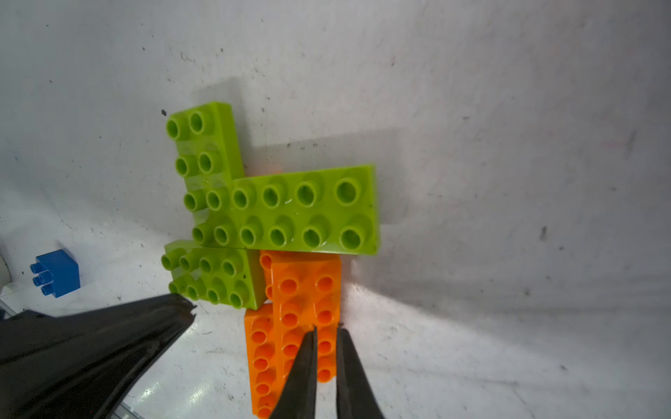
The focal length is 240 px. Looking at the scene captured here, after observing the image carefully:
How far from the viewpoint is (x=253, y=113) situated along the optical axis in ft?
0.384

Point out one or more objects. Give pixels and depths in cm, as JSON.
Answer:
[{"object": "blue brick", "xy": [58, 274], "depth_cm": 22.7}]

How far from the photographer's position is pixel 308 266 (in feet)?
0.346

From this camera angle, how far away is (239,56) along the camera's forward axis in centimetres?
11.2

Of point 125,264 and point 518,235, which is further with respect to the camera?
point 125,264

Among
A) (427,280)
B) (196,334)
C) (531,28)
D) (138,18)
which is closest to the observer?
(531,28)

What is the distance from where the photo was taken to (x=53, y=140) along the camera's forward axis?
200 millimetres

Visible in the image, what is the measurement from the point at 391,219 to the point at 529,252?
0.050 m

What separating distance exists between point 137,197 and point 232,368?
0.137 metres

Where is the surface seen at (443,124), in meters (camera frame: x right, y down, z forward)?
(0.042, -0.029, 0.087)

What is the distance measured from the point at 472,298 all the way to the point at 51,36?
12.08 inches

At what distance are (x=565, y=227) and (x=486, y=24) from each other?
0.068m

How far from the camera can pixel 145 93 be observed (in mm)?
143

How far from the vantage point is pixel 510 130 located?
8.0cm

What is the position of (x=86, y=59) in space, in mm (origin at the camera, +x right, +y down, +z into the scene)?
(-163, -94, 158)

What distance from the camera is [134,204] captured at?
0.174 m

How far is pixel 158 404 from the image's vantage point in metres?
0.241

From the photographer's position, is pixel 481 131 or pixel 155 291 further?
pixel 155 291
